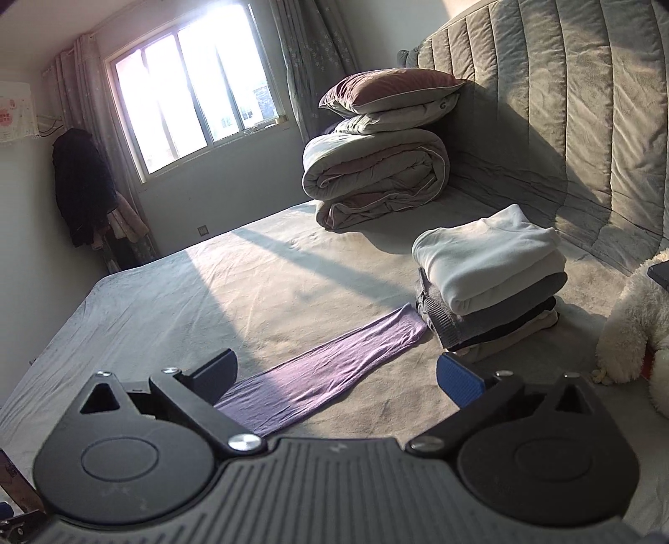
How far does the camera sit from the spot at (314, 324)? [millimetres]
About 618 mm.

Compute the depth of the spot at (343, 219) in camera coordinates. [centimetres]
About 103.6 cm.

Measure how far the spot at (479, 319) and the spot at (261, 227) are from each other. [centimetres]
About 120.0 cm.

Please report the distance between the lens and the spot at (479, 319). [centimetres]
About 35.5 cm.

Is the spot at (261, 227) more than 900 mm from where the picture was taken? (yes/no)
Yes.

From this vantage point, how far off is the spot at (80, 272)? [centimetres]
About 192.3 cm.

